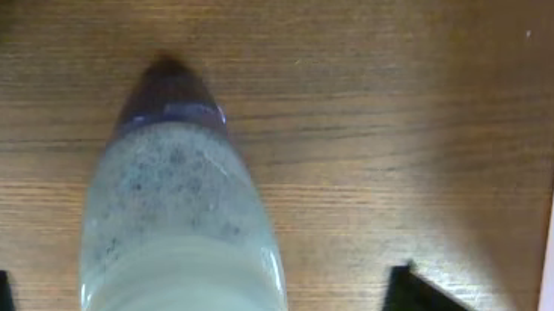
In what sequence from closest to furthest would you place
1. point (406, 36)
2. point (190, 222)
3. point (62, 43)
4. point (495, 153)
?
point (190, 222)
point (62, 43)
point (406, 36)
point (495, 153)

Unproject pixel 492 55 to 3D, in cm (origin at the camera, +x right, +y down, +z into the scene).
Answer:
(9.0, -4.3, 21.8)

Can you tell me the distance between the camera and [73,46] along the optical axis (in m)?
0.183

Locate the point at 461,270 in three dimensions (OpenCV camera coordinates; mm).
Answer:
(85, 53, 248)

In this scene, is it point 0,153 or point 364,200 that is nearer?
point 0,153

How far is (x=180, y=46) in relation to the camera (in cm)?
19.1

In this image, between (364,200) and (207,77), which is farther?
(364,200)

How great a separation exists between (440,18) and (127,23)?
127mm

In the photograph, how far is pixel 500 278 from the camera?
0.831 feet

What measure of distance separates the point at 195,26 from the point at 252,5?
0.080 feet

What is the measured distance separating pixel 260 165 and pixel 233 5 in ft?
0.223

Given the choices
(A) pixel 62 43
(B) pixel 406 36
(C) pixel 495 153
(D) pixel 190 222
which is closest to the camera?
(D) pixel 190 222

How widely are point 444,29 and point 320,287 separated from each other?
0.413 feet

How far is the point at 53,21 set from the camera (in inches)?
7.04

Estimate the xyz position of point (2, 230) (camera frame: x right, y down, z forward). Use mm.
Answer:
(-119, 33, 199)

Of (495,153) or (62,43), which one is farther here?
(495,153)

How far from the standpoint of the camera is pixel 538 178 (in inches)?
9.46

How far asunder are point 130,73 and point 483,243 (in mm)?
178

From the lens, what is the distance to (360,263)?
237mm

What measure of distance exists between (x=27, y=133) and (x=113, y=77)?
0.043 meters

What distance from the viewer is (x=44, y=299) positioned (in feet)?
0.698

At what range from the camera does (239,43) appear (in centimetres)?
19.6

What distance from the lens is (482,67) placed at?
21.9 centimetres
